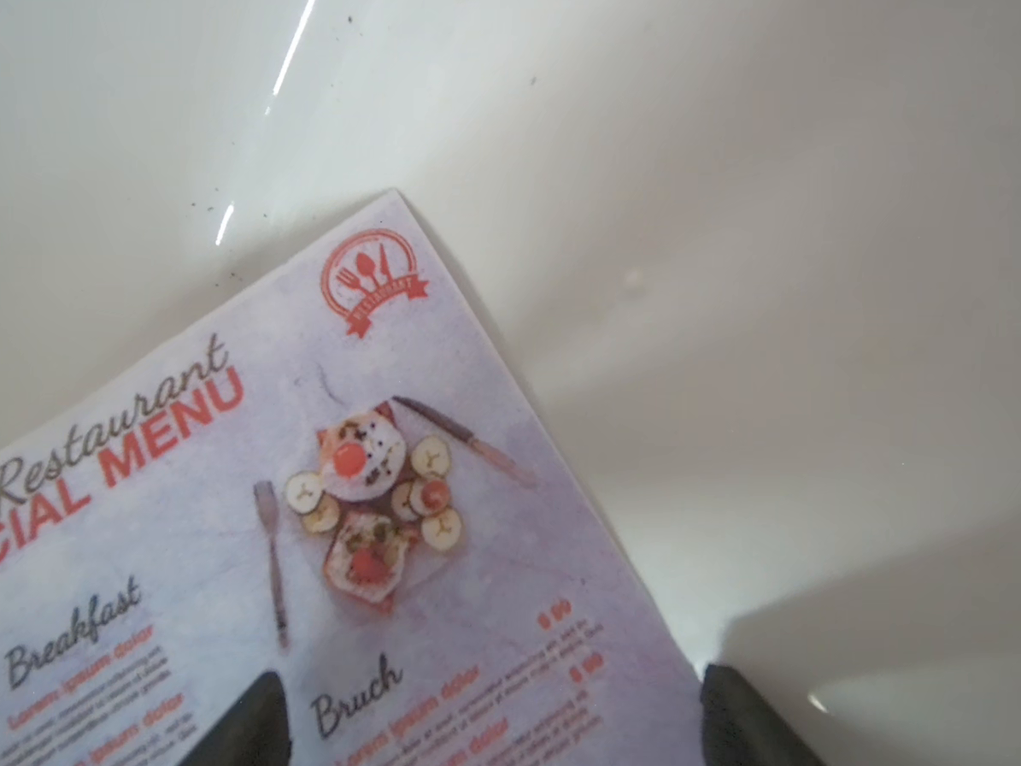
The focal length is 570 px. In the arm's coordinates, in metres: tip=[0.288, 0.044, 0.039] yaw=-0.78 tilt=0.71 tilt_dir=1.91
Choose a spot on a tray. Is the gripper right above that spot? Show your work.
Tray: at (867, 226)
Where the gripper would land: (510, 699)
Offset right in the picture ~ 0.042 m
Offset up in the picture ~ 0.071 m
Picture right, in the arm's axes = (cos(yaw), sin(yaw)) = (cos(-0.78), sin(-0.78)) = (0.711, -0.703)
Picture up, in the arm's axes = (-sin(yaw), cos(yaw)) = (0.703, 0.711)
Move = offset right * picture right + offset up * picture up = 0.042 * (0.711, -0.703) + 0.071 * (0.703, 0.711) = (0.080, 0.021) m
Goal = tip + move = (0.288, 0.044) + (0.080, 0.021) = (0.368, 0.065) m
Distance to move = sqrt(0.080**2 + 0.021**2) = 0.083 m
Lined up (within 0.02 m)? 0.083 >= 0.02, so no
